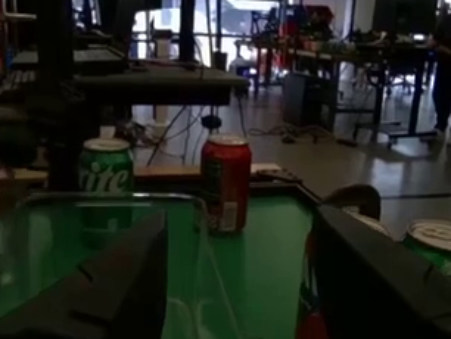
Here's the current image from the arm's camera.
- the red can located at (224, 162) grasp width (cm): 5
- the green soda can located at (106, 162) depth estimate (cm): 55
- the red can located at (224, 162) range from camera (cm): 60
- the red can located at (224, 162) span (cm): 13
